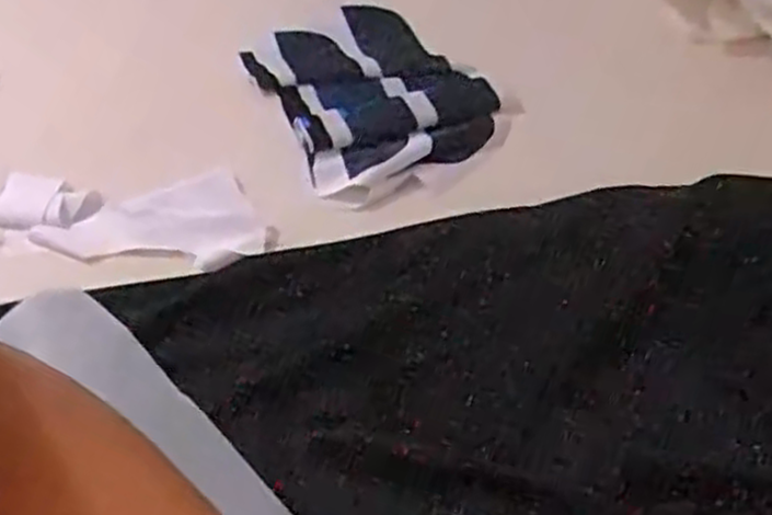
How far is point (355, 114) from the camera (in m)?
0.620
